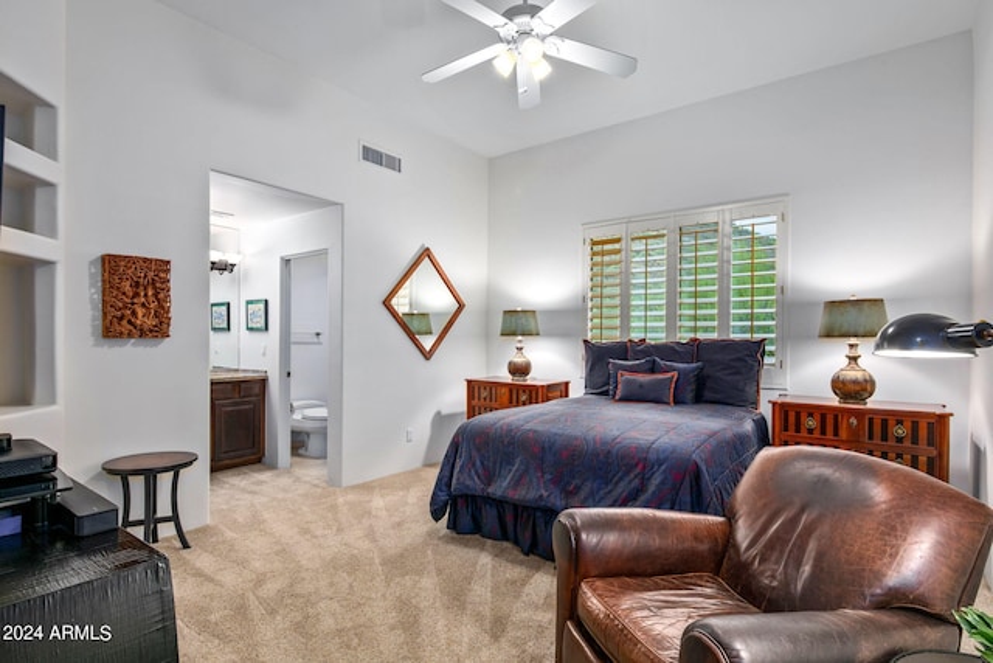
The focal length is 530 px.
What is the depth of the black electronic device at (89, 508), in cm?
157.4
